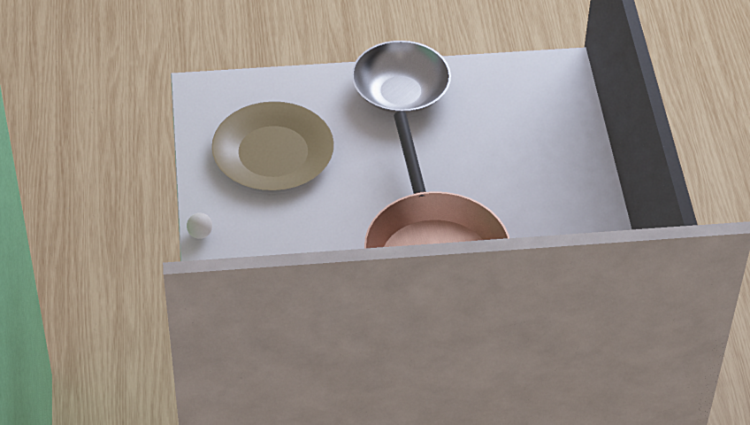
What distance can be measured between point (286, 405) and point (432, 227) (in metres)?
0.588

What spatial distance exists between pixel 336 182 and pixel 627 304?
78.8 centimetres

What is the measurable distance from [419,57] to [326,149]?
10.84 inches

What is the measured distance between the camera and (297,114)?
343.9cm

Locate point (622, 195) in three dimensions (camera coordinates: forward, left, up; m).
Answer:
(3.345, -0.421, 0.029)

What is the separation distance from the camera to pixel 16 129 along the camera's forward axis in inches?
182.61

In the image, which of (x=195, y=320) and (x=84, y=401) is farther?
(x=84, y=401)

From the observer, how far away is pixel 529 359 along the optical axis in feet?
9.119

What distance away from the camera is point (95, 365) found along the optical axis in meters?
4.185

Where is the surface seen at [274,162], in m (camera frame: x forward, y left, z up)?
(3.377, 0.172, 0.086)

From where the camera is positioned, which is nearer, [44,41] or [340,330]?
[340,330]

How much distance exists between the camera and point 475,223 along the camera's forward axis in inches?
128.97

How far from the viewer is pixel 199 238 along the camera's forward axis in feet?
10.671

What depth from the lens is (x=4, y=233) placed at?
134.84 inches

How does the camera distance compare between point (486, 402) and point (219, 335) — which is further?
point (486, 402)

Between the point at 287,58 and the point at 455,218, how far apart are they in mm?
1607

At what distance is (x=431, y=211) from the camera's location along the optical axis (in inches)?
129.55

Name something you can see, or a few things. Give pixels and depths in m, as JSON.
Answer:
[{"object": "ball", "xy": [199, 226], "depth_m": 3.234}, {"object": "bowl", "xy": [401, 76], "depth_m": 3.520}]
